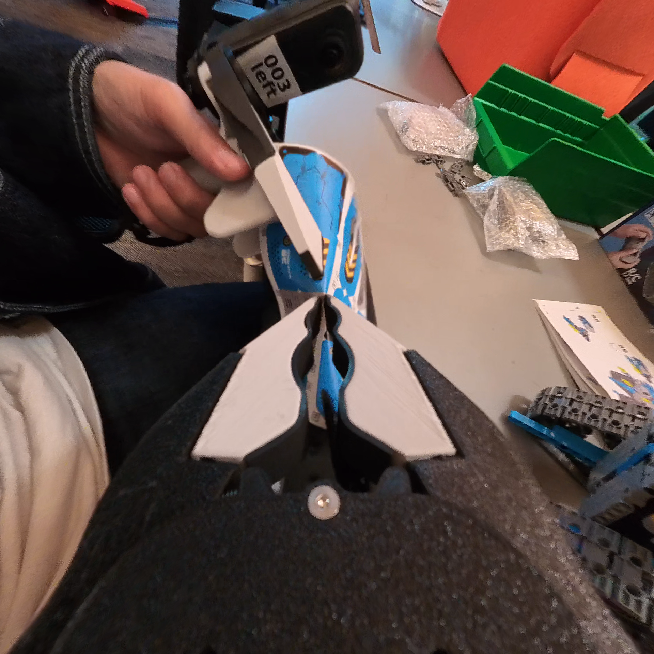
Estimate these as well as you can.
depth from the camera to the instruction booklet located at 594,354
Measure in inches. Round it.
13 inches.

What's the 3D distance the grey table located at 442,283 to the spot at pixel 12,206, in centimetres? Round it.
38 centimetres.

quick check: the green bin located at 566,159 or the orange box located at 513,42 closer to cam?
The green bin.

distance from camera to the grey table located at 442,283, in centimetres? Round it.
33 centimetres.

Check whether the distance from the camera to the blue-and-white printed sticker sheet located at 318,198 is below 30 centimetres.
Yes.

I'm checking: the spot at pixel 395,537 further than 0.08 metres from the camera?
No.

